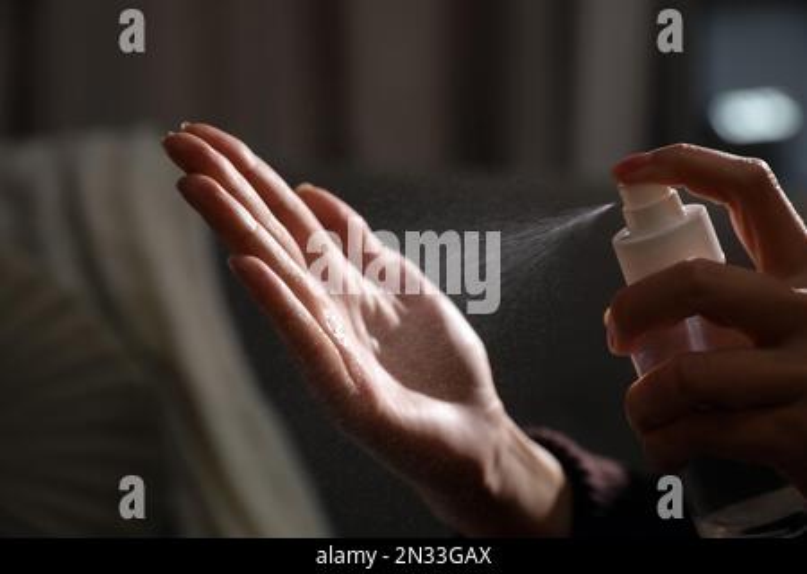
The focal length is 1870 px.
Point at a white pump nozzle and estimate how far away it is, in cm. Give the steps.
Position in the image: (660, 230)
Endpoints: (621, 230), (716, 237)
Span in the image = sqrt((716 - 621)^2 + (237 - 230)^2) = 95 px
True span: about 3.5 cm
Depth = focal length * true span / span in the image = 1870 * 3.5 / 95 = 68.9 cm
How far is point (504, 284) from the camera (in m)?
0.719
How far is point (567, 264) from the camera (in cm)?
73.2
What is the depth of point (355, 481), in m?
0.720
